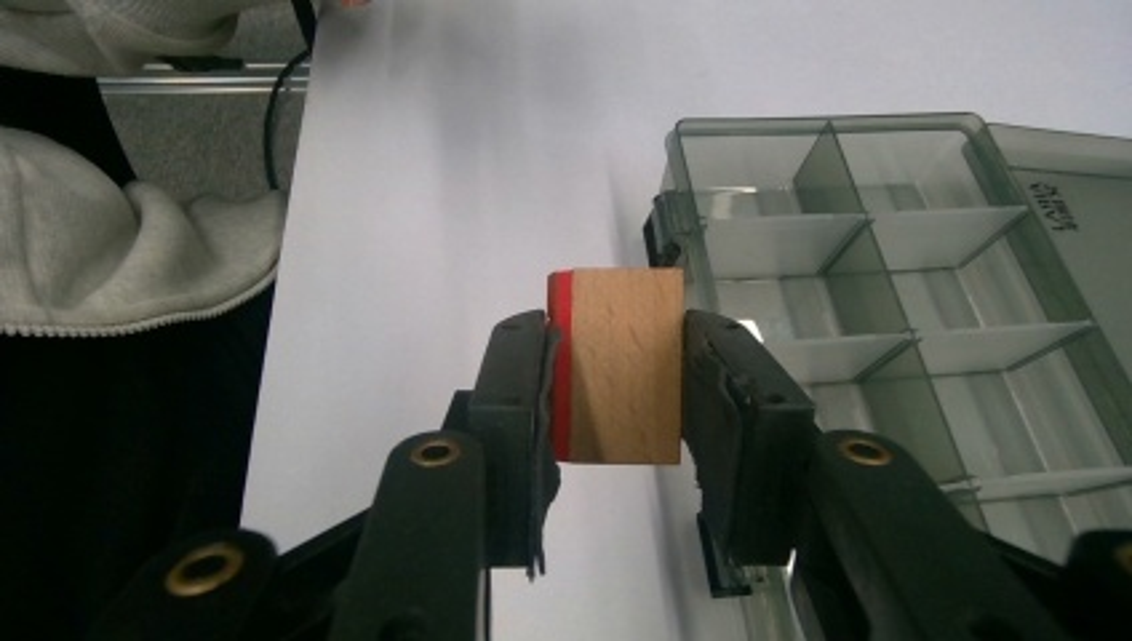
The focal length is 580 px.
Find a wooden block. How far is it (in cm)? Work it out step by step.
Pixel: (615, 305)
Opposite edges: (615, 271), (615, 460)
Span in the image = 460 - 271 = 189 px
True span ~ 2.9 cm
Depth = focal length * true span / span in the image = 580 * 2.9 / 189 = 8.9 cm
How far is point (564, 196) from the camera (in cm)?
26.0
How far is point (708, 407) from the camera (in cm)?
8.2
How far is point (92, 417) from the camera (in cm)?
22.2
